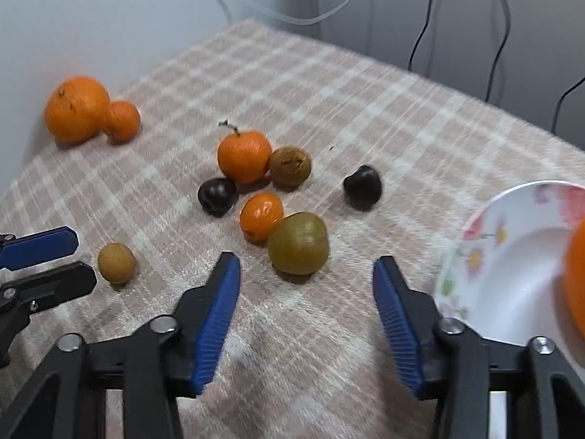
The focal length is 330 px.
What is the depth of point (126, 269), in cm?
16.8
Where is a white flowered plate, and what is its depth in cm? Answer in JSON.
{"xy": [500, 281], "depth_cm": 14.4}
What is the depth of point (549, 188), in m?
0.153
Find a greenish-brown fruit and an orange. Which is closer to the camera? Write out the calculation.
Greenish-brown fruit: pixel (298, 243), depth ≈ 16.1 cm
Orange: pixel (260, 216), depth ≈ 18.1 cm
Depths: 16.1 < 18.1
Closer to the camera: greenish-brown fruit
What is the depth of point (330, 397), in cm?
12.7
